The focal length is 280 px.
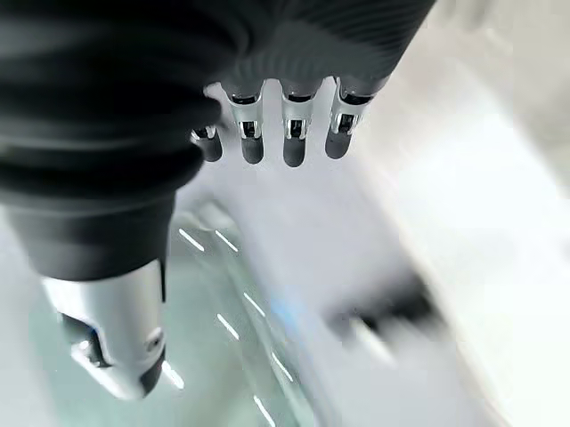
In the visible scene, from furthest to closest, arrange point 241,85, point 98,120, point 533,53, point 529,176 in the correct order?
point 529,176 → point 533,53 → point 241,85 → point 98,120

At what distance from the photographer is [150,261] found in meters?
0.10

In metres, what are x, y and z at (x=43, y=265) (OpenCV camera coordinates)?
(-0.058, 0.010, 0.072)

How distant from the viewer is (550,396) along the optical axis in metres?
0.32

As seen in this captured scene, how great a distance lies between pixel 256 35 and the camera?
2.74 inches

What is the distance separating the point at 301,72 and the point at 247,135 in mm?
100

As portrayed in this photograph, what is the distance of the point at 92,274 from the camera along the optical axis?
0.246 ft

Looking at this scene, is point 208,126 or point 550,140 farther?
point 550,140

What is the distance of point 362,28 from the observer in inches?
2.75

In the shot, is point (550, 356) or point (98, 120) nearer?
point (98, 120)

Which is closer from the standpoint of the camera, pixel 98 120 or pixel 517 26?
pixel 98 120

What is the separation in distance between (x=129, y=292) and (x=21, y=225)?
42 millimetres

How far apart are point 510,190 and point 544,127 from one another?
0.07 meters

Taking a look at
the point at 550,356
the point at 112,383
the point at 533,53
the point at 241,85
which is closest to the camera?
the point at 241,85

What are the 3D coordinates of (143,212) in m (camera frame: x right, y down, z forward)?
(-0.033, -0.004, 0.073)

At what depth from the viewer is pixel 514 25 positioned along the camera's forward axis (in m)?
0.17

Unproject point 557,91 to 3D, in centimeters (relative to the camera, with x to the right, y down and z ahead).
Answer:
(16.0, -7.6, 15.5)

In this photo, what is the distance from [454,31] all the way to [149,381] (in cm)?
29.1

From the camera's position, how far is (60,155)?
54 millimetres

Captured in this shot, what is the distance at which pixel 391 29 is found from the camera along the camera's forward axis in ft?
0.22

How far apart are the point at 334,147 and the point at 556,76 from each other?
4.95 inches

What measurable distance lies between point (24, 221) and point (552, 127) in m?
0.25

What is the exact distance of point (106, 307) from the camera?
0.318 feet
